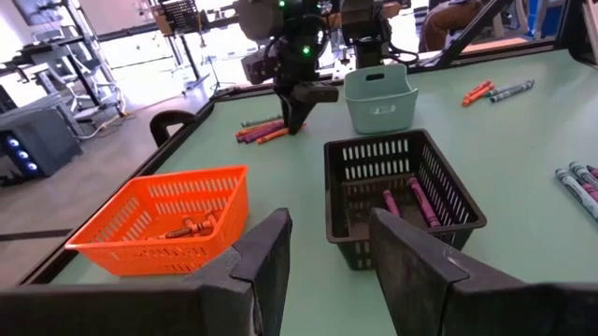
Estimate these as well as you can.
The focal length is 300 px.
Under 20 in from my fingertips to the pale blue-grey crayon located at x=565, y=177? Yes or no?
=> yes
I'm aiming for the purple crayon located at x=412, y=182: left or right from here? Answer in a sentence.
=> The purple crayon located at x=412, y=182 lies to the gripper's right.
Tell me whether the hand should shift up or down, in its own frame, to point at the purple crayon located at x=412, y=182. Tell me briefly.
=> Shift down.
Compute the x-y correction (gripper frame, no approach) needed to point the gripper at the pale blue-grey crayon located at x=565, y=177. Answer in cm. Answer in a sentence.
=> Move the gripper 24.4 cm to the right and 4.9 cm down.
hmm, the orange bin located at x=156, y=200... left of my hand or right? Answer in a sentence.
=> To bring the tool in line with the orange bin located at x=156, y=200, nudge it left.
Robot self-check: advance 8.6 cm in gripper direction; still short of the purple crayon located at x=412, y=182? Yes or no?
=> yes
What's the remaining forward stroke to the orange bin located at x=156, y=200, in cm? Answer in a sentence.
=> Looking down the gripper's axis, the fingertips are behind the orange bin located at x=156, y=200 by 24.0 cm.
